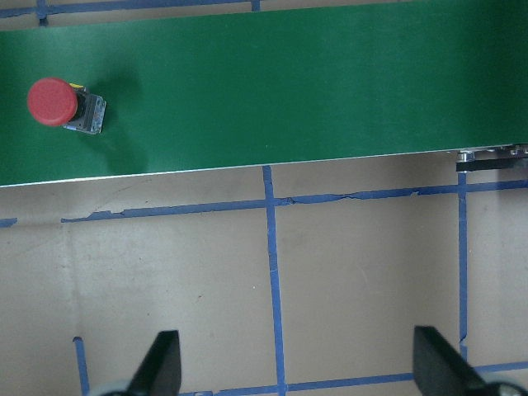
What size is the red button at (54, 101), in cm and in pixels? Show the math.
Real size ≈ 4.0 cm
Endpoints: (27, 101), (77, 101)
Size in the image = 77 - 27 = 50 px
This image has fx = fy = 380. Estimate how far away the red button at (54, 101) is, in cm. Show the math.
Depth = focal length · real size / size in the image = 380 · 4.0 / 50 = 30.4 cm
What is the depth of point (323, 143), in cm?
38.7
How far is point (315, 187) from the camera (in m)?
0.465
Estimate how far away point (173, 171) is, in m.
0.385
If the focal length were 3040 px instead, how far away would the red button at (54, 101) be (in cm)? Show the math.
Depth = focal length · real size / size in the image = 3040 · 4.0 / 50 = 243.2 cm
